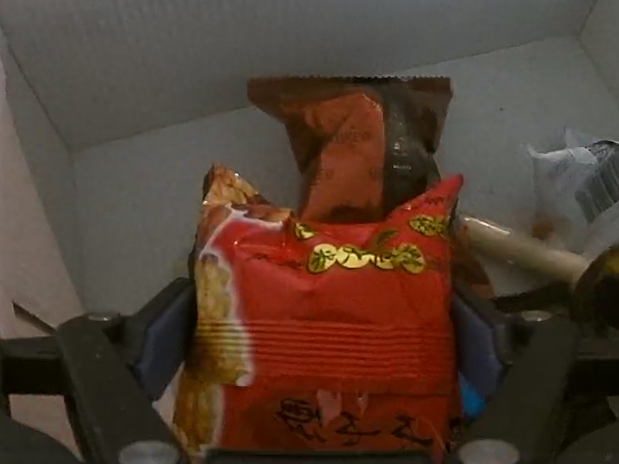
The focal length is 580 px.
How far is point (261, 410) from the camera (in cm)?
11.2
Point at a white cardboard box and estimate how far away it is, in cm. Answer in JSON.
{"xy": [567, 1], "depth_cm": 26.1}
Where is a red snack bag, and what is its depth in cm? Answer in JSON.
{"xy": [323, 343], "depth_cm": 11.6}
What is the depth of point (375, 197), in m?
0.183
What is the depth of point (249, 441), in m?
0.110
